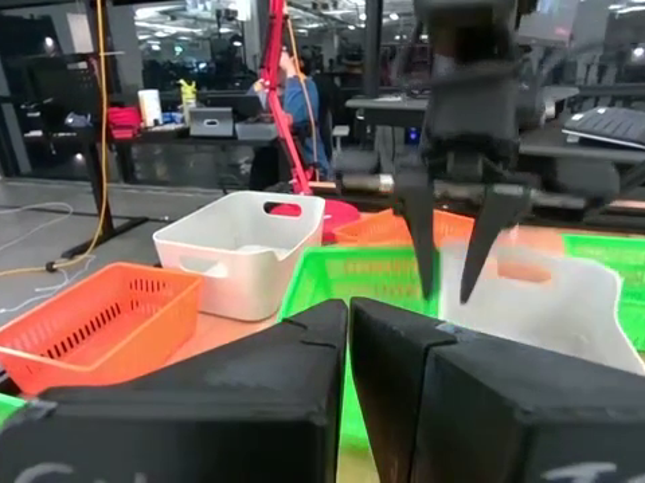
Question: Tell me the distance from the viewpoint to point (239, 129). A rough figure will do.
Answer: 2.1 metres.

Question: Tell me the distance from the viewpoint to point (169, 57). A rough figure will do.
Answer: 3.2 metres.

Question: Tell me the distance from the viewpoint to point (77, 295). A rough figure will do.
Answer: 0.4 metres.

Question: Tell me the distance from the viewpoint to point (47, 216). A rough figure will do.
Answer: 3.3 metres.

Question: Tell me the distance from the viewpoint to point (140, 82). A rough figure will do.
Answer: 3.3 metres.

